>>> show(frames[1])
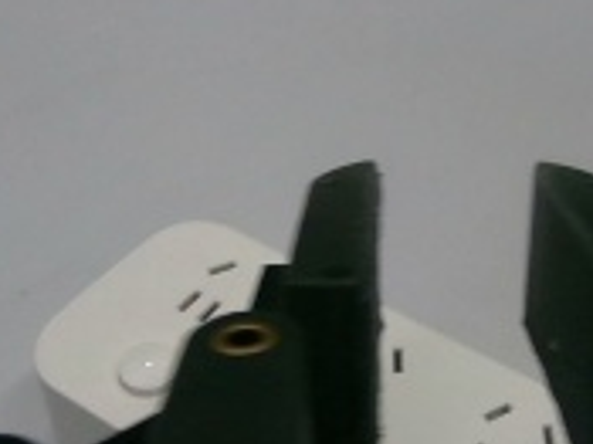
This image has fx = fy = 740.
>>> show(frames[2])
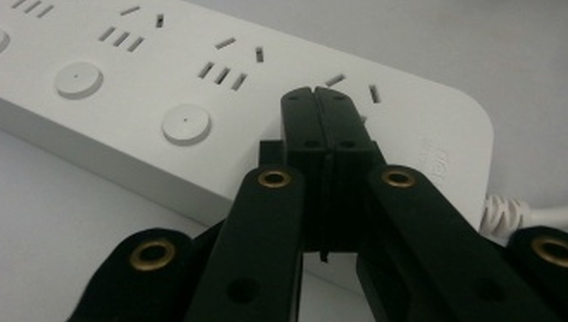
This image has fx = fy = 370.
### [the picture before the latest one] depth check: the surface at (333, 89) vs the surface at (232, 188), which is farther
surface at (333, 89)

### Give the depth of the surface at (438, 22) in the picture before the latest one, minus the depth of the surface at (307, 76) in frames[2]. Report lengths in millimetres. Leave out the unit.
255

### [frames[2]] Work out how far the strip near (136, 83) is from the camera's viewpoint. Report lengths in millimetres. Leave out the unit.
121

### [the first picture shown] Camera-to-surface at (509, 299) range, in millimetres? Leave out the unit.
239

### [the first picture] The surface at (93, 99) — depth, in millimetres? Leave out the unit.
315

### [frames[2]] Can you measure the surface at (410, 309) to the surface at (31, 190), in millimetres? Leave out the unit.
134

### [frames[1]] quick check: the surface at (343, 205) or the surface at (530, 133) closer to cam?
surface at (343, 205)

